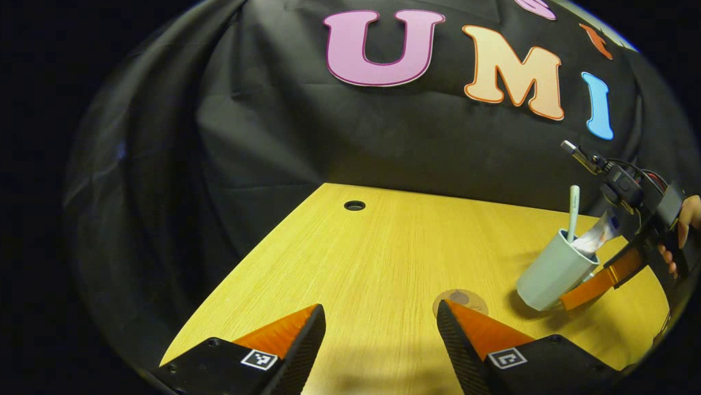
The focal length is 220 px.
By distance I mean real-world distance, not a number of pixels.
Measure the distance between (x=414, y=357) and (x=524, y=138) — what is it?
638 mm

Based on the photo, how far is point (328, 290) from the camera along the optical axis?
0.285 m

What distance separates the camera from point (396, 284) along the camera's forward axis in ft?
0.966

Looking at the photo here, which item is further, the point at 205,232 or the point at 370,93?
the point at 205,232

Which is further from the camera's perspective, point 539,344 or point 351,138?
point 351,138

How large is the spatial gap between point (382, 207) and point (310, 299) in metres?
0.333

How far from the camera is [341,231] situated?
0.436 m

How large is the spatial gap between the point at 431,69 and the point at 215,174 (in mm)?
737

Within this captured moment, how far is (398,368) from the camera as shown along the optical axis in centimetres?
16.1

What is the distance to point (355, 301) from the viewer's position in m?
0.265

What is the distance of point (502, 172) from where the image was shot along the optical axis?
1.701ft

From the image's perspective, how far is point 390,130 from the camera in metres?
0.557

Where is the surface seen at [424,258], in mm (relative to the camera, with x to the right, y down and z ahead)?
(127, 121, 350)

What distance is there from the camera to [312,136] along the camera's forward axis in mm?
613

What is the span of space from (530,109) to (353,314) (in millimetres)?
681

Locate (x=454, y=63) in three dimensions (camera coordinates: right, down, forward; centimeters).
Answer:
(24.3, -40.0, 40.9)

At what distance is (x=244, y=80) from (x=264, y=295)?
2.131 ft

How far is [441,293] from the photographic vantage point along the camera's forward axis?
268mm

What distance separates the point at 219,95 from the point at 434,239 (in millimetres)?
767

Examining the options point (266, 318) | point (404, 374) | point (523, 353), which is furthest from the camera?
point (266, 318)

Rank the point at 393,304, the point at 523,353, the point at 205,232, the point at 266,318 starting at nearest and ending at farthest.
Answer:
the point at 523,353, the point at 266,318, the point at 393,304, the point at 205,232

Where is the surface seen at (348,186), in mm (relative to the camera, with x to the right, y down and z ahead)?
(-7, -38, 670)

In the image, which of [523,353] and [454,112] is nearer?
[523,353]
